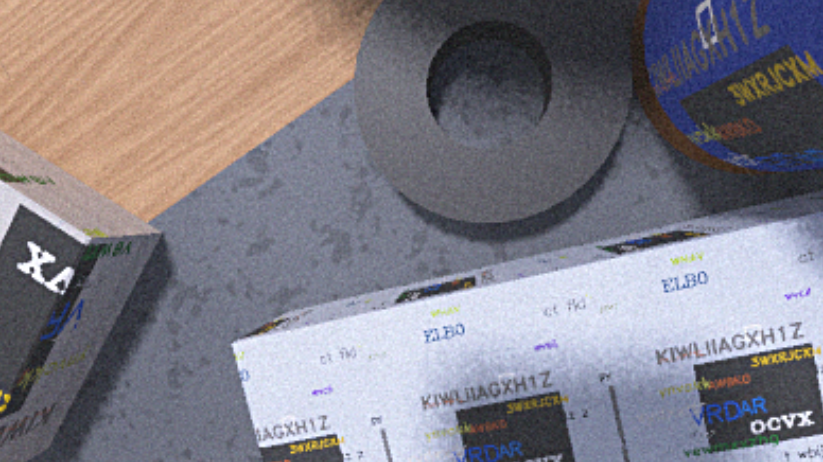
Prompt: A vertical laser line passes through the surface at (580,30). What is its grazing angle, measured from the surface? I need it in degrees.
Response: 90

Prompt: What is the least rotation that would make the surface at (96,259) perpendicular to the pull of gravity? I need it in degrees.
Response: 90

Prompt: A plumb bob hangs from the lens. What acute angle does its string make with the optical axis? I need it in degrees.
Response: 6

